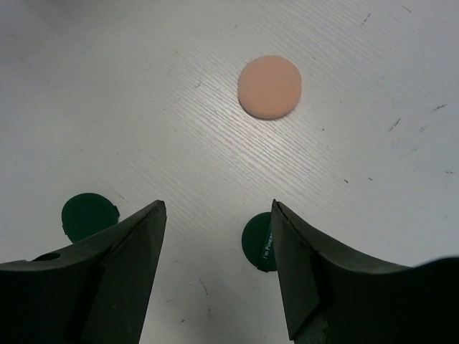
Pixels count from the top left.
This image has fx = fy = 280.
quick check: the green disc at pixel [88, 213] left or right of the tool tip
Left

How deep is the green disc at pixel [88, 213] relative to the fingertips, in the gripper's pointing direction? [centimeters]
6 centimeters

